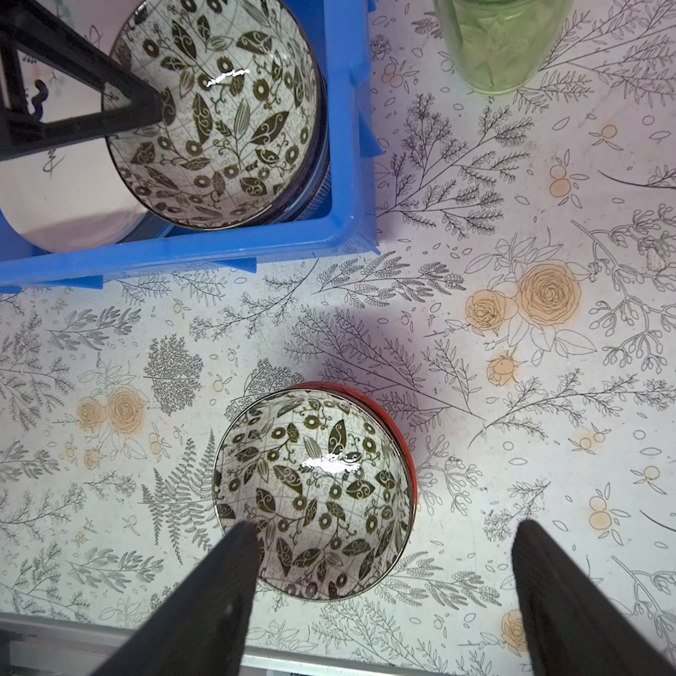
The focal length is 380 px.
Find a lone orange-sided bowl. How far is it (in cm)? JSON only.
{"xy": [313, 492], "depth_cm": 25.6}
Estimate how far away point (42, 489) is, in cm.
36.1
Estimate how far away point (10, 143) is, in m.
0.158
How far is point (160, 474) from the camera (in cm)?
32.8
